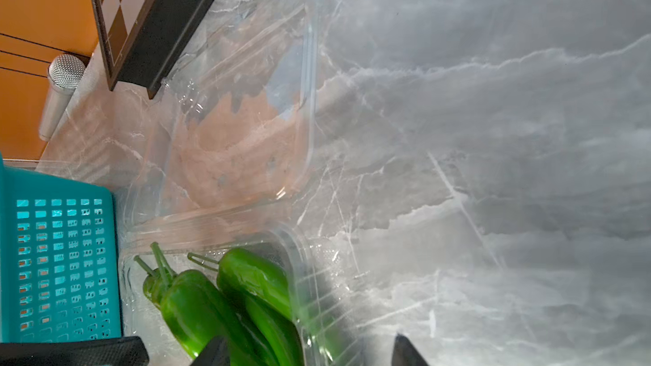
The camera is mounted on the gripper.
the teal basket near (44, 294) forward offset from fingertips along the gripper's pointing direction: 15.5 centimeters
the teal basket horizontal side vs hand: left
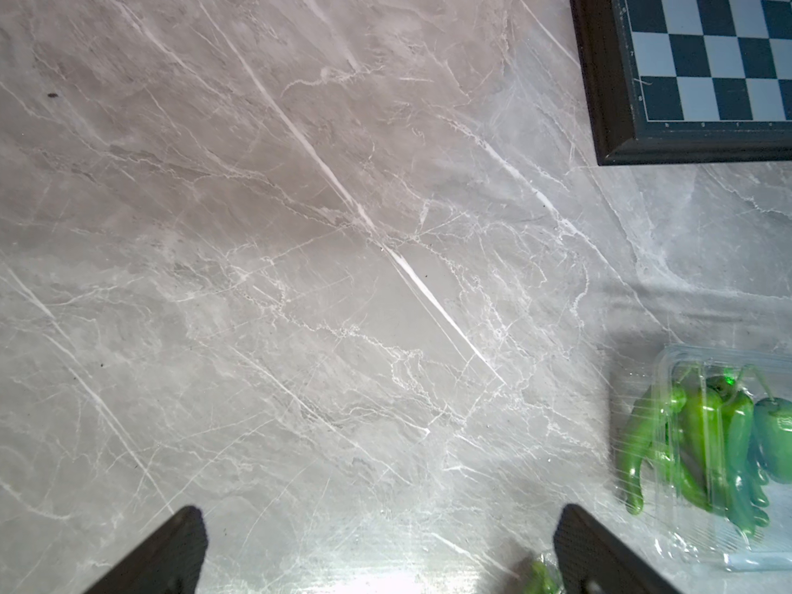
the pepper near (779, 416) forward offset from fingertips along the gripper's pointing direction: 12.6 centimeters
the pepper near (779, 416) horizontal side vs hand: right
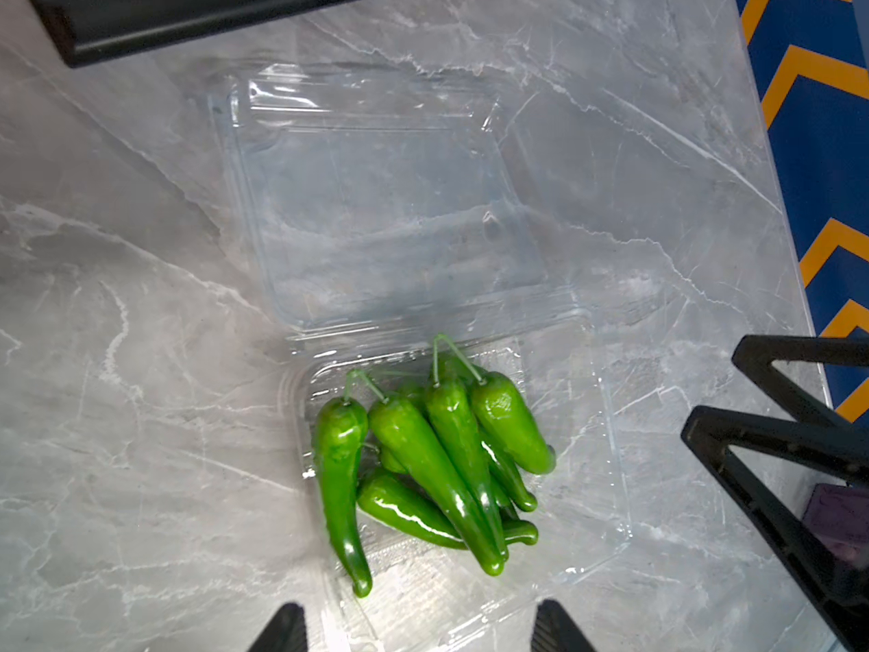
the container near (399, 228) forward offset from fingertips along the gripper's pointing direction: 20.4 centimeters
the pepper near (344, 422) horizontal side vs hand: left
